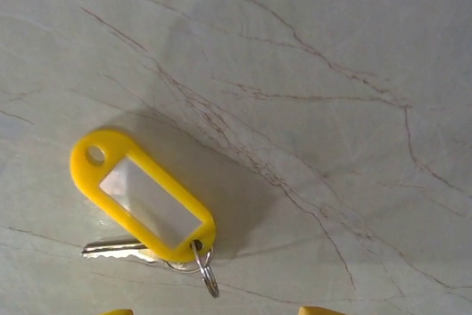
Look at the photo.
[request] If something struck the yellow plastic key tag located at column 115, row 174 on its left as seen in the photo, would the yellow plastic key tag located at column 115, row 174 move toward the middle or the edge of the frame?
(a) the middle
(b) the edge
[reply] a
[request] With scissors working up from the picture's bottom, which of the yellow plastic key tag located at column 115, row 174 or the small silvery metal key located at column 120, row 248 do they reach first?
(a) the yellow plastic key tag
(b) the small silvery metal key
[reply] b
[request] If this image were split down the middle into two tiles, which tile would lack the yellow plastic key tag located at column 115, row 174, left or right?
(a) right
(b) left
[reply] a
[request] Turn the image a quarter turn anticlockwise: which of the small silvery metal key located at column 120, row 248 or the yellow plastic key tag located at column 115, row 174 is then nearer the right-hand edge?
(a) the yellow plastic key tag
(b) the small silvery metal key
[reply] b
